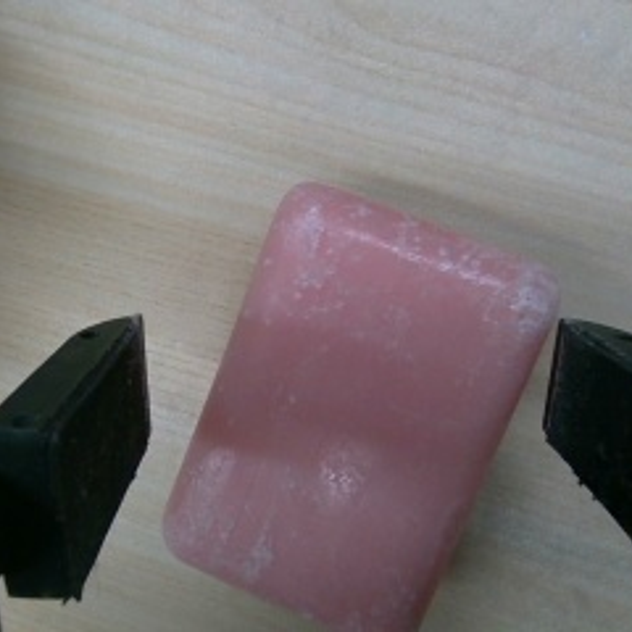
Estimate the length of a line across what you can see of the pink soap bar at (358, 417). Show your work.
True span ≈ 4.9 cm
Opposite edges: (221, 366), (486, 465)
Span in pixels = √((486 - 221)² + (465 - 366)²) = 283 px
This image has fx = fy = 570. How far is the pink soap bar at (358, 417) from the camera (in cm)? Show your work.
Distance = focal length × true span / span in pixels = 570 × 4.9 / 283 = 9.9 cm
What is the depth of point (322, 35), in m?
0.13
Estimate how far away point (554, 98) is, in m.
0.12
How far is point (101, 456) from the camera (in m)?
0.08
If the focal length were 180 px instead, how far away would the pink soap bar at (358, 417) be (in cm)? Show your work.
Distance = focal length × true span / span in pixels = 180 × 4.9 / 283 = 3.1 cm
